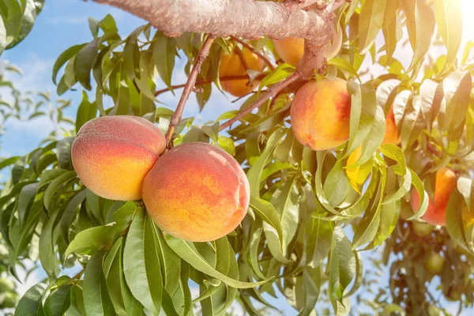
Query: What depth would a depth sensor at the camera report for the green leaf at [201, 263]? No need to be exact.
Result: 524 mm.
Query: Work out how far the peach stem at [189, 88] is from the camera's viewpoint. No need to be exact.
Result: 540 mm.
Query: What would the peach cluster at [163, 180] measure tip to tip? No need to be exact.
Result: 127 mm.
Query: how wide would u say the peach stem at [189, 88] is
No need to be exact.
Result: 6 mm.
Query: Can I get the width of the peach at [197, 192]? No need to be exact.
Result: 71 mm.
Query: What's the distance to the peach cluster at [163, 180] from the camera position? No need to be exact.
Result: 506 mm.
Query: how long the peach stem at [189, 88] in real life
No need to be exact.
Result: 93 mm.
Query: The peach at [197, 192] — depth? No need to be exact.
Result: 506 mm.
